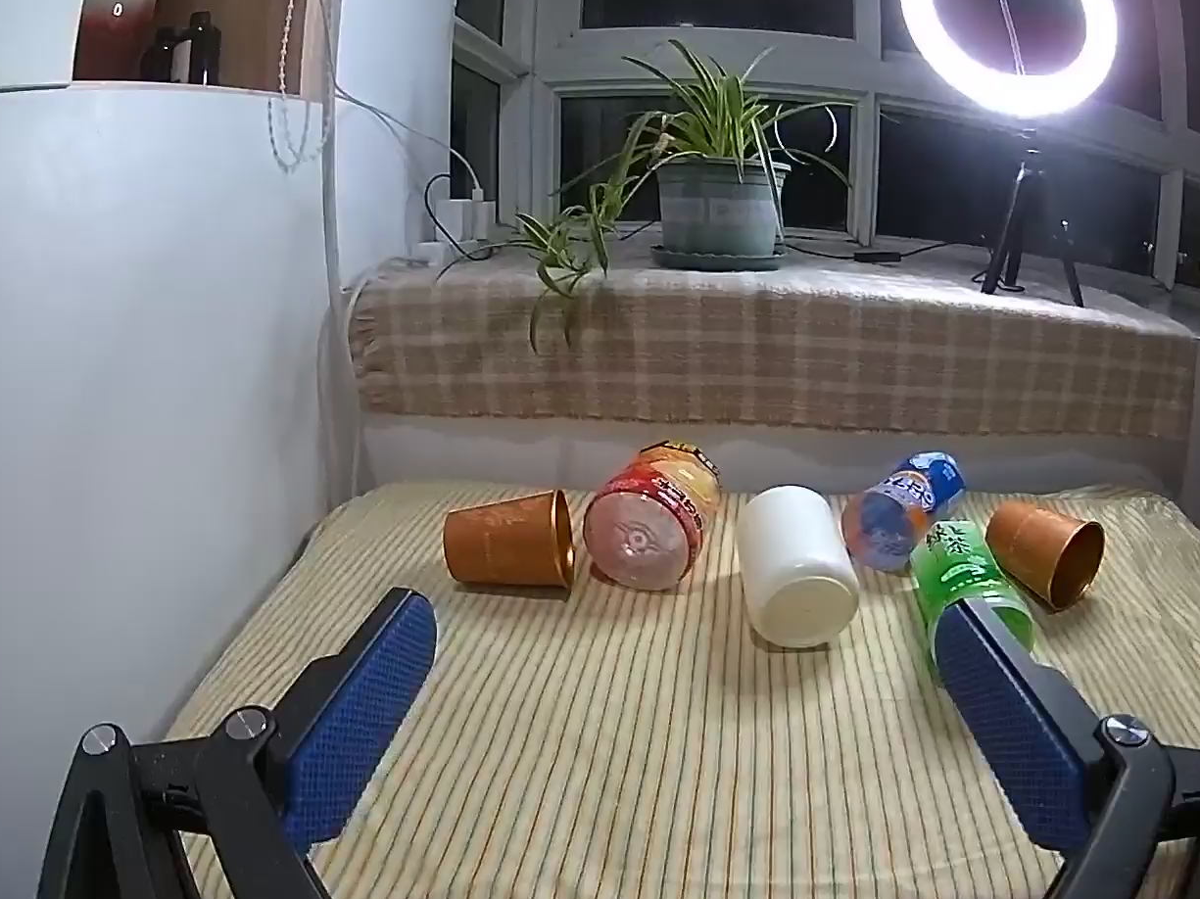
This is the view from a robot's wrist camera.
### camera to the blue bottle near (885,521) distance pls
about 42.1 cm

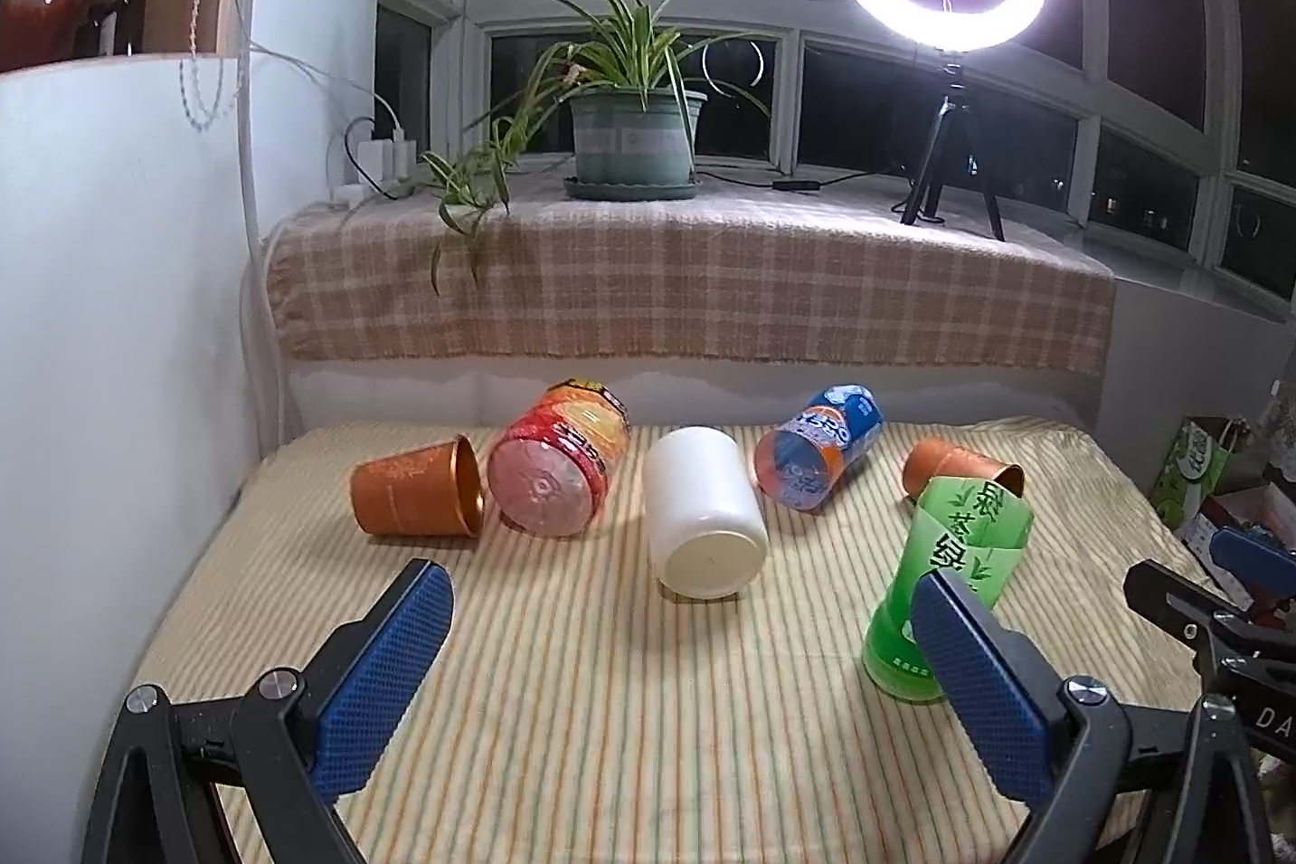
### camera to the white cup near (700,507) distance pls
about 30.6 cm

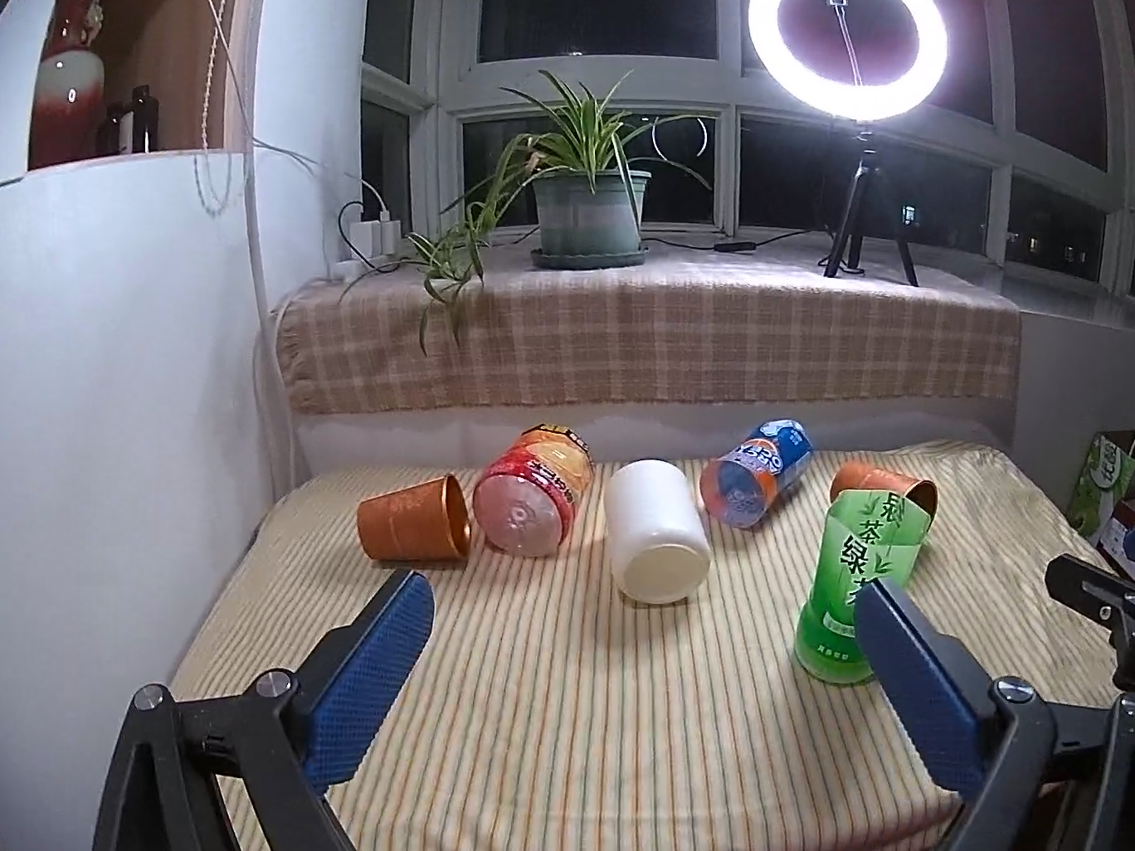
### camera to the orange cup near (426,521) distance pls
about 35.9 cm

